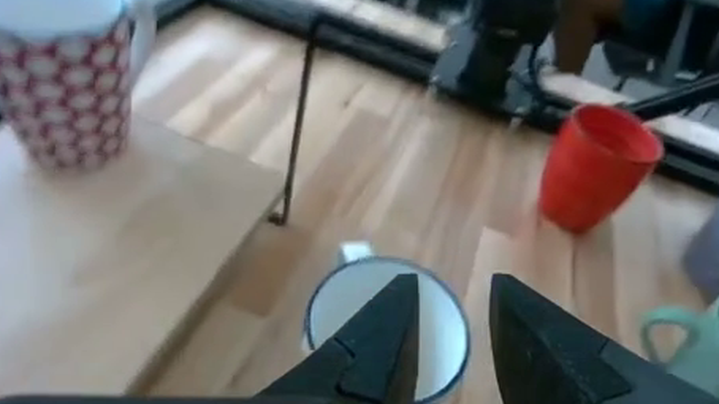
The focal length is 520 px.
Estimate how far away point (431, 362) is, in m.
0.249
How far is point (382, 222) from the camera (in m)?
0.453
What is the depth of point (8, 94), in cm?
29.7
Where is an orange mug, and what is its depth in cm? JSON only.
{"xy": [605, 156], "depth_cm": 44.1}
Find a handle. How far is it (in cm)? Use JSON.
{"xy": [675, 316], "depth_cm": 34.8}
